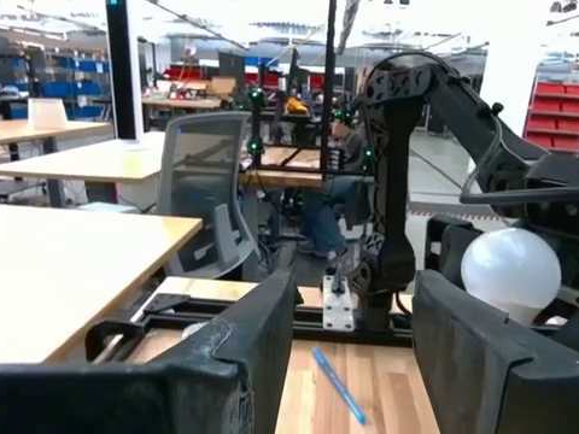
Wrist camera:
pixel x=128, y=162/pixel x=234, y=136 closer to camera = Pixel x=234, y=136.
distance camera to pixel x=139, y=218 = 1.2 meters.
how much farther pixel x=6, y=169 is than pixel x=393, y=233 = 1.4 meters.
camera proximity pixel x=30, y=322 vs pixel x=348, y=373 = Pixel x=348, y=373.
